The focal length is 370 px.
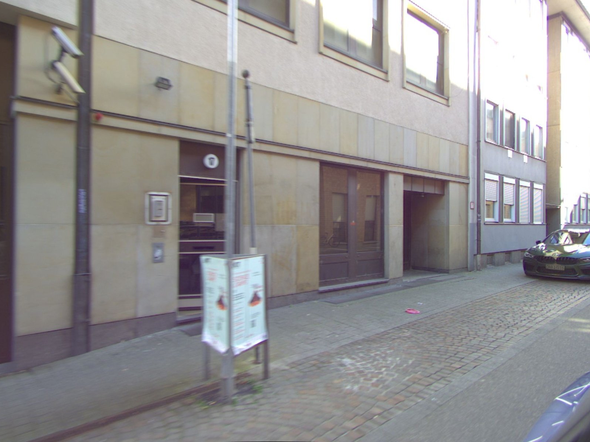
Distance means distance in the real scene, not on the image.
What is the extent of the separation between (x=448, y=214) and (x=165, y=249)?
9206 millimetres

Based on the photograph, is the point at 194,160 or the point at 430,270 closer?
the point at 194,160

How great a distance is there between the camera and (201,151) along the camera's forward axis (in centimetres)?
584

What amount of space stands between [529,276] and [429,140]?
189 inches

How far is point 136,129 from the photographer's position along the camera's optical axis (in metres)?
5.05

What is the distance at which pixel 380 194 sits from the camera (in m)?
9.34

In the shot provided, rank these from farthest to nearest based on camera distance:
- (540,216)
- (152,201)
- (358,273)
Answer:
(540,216) → (358,273) → (152,201)

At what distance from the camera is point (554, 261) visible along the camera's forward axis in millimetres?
10556

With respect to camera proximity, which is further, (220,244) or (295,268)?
(295,268)

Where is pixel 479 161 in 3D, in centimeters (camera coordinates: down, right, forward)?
(-185, 592, 1218)

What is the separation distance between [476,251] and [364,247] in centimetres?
499

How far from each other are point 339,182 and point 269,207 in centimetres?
253

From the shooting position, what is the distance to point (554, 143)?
61.4 ft

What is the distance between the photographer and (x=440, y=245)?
11.3m

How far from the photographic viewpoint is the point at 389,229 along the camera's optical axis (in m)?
9.08

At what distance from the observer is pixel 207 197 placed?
612cm

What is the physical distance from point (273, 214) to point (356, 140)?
2.83 m

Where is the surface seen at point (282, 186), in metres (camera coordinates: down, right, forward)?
(-0.62, -0.24, 6.84)

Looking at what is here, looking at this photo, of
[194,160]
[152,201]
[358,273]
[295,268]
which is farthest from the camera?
[358,273]

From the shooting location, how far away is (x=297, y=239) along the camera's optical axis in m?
7.08

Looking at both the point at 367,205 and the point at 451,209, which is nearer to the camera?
the point at 367,205

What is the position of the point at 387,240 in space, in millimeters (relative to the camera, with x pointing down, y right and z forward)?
(463, 2237, 9140)

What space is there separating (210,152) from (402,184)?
537cm
